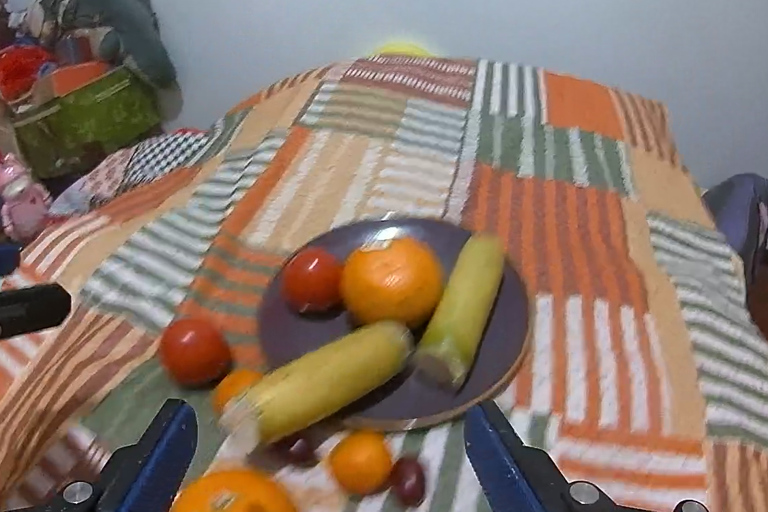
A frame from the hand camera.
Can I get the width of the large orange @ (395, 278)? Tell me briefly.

My estimate is 0.065 m.

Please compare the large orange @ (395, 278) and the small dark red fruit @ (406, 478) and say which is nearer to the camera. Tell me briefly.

The small dark red fruit is the nearer one.

